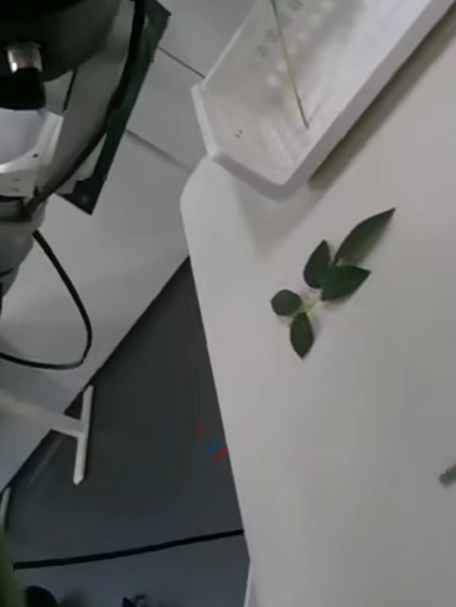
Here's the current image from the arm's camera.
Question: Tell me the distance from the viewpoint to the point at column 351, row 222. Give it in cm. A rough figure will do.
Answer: 57 cm

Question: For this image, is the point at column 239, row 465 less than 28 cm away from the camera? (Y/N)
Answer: N

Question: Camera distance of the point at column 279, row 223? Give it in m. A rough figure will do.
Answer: 0.69 m

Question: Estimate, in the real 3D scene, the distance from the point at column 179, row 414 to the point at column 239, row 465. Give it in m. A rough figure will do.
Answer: 1.87 m

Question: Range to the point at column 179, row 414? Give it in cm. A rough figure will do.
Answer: 239 cm

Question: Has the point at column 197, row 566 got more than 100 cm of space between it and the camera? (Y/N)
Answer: Y

